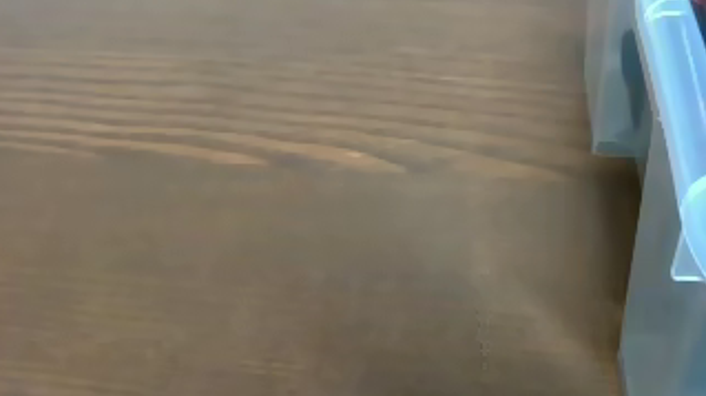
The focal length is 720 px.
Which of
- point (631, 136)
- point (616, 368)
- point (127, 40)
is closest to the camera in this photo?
point (616, 368)

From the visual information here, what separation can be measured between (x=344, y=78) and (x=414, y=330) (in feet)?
0.52

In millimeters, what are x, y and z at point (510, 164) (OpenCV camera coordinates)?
(71, -15, 318)

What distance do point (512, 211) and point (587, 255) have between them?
3.7 centimetres

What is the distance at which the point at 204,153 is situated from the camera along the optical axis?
1.116ft

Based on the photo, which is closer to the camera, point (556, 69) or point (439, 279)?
point (439, 279)

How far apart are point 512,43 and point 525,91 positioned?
0.141 ft

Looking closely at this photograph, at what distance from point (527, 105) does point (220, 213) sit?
154 mm

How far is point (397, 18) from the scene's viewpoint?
0.41 meters

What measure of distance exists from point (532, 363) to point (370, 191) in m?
0.11

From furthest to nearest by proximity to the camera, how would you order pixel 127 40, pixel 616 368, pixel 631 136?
pixel 127 40 → pixel 631 136 → pixel 616 368

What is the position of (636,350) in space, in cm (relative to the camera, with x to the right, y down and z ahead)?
(8.9, 4.8, 21.4)

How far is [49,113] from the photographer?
1.210 ft

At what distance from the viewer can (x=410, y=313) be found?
0.27m

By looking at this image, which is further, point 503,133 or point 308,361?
point 503,133

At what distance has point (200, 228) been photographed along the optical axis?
1.005 feet

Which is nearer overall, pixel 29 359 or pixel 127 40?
pixel 29 359

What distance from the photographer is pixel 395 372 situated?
0.819 feet

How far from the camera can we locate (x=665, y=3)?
0.16m

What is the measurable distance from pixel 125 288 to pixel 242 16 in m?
0.19

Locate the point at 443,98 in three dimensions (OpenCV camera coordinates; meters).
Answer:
(0.046, -0.049, 0.355)

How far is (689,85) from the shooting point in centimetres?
13.6

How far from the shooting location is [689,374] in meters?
0.15
